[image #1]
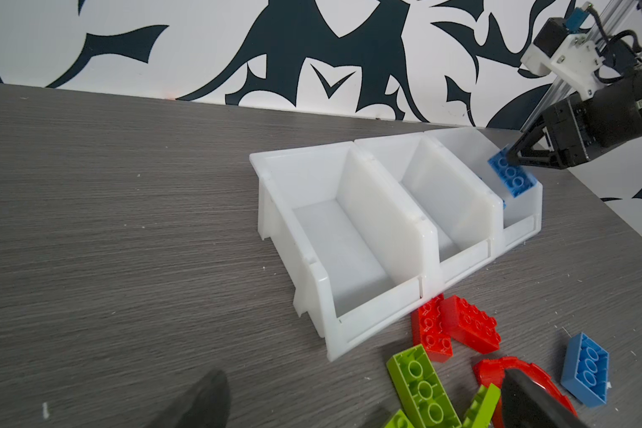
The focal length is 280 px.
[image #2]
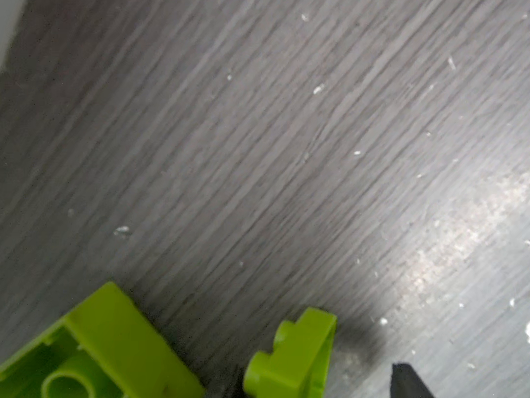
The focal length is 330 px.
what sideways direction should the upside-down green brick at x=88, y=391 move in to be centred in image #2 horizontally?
right
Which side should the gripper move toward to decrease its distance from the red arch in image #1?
right
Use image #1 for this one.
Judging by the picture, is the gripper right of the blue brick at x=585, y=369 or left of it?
left
